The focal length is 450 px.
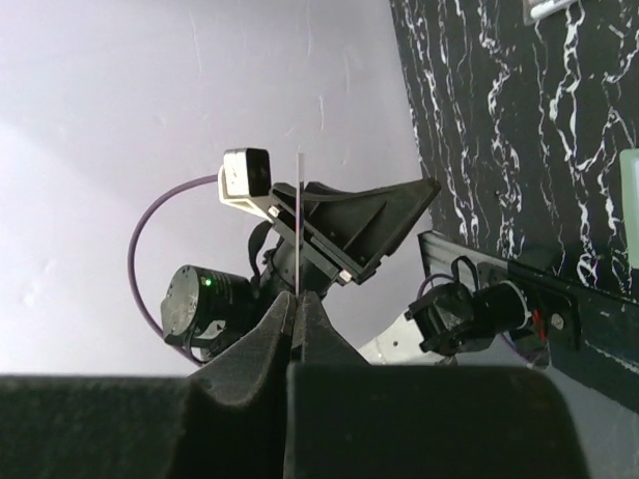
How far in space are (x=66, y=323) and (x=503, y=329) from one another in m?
0.69

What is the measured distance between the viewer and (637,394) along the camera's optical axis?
43.8 cm

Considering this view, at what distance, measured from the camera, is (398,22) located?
0.73m

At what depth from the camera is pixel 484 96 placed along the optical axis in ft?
1.82

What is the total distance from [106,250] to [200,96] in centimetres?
30.3

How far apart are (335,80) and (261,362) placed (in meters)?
0.78

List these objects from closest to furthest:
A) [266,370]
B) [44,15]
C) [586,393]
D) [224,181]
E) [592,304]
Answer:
[266,370], [224,181], [592,304], [586,393], [44,15]

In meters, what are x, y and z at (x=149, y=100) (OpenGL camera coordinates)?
(-0.278, 0.228, -0.738)

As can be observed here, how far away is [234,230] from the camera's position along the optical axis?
79.8 centimetres

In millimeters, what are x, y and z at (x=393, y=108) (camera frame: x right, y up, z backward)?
(136, 240, -825)

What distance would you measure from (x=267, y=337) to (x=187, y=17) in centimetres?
76.5

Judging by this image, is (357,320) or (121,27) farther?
(357,320)

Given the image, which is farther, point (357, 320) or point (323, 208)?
point (357, 320)

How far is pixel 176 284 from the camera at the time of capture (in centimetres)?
36.3

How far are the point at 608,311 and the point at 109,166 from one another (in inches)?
28.65

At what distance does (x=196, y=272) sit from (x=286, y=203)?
0.09m

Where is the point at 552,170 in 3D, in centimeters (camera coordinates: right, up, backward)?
(24.7, 7.3, -47.5)

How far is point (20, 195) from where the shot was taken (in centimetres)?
71.2

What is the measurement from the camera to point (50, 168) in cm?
71.8

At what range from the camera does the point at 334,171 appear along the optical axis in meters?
0.82

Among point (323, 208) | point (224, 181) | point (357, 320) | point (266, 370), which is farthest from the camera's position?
point (357, 320)

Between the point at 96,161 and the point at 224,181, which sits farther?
the point at 96,161

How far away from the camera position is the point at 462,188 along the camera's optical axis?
0.68 meters
